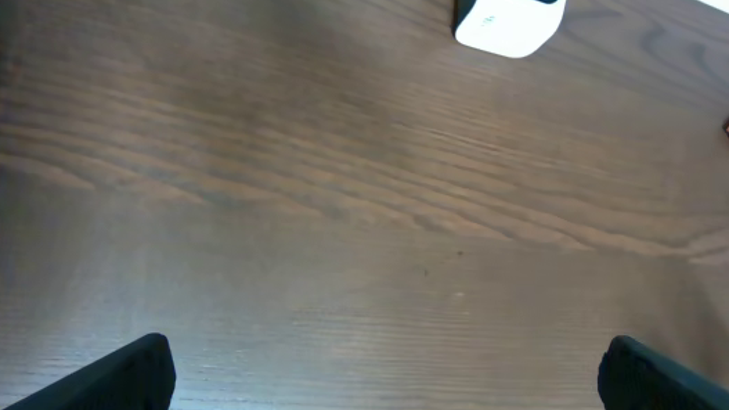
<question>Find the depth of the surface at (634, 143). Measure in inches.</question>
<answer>The surface at (634, 143) sits about 19.4 in away.</answer>
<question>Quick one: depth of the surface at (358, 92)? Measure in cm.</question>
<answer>Depth: 39.0 cm.</answer>
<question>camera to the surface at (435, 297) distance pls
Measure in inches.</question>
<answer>Close to 15.2 in.</answer>
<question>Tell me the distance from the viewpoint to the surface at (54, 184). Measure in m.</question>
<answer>Around 0.308 m.</answer>
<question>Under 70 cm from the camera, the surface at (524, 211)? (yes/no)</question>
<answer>Yes</answer>
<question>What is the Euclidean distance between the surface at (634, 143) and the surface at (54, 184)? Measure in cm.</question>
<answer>roughly 54.9 cm</answer>
